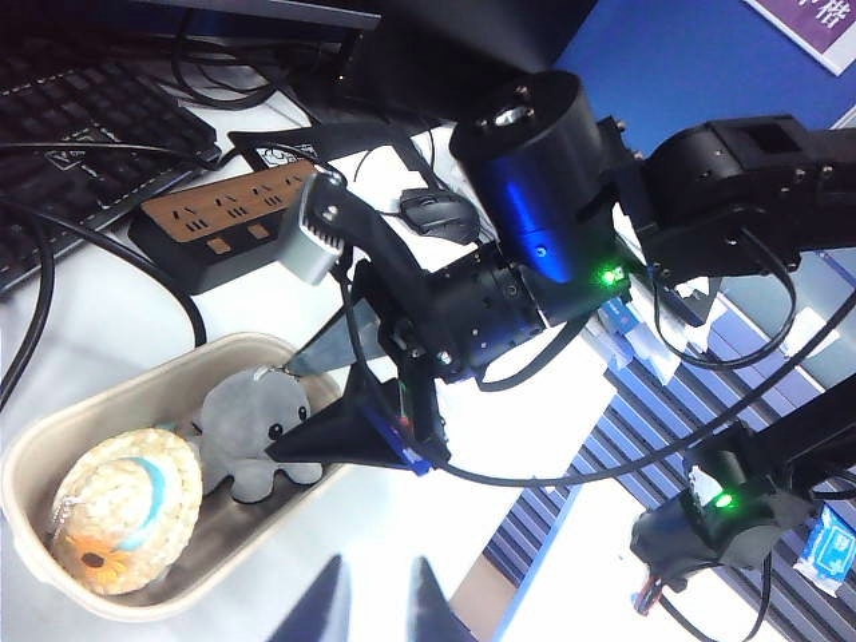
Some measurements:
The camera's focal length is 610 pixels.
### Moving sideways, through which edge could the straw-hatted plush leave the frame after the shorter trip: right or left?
left

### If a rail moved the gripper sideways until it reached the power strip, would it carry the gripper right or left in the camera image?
left

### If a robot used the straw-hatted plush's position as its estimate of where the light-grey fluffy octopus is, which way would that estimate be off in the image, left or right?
left

